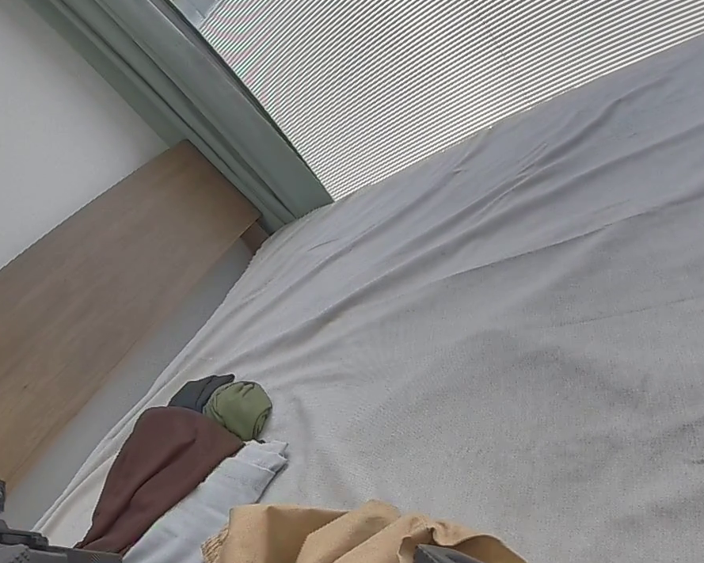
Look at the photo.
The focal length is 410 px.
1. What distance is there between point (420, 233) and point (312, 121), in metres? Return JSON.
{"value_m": 0.762}
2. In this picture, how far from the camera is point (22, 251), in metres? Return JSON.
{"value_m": 0.849}
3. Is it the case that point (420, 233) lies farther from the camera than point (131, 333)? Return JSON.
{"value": false}
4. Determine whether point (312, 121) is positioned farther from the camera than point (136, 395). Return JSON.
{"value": true}
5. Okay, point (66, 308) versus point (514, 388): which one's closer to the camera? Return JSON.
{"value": "point (514, 388)"}
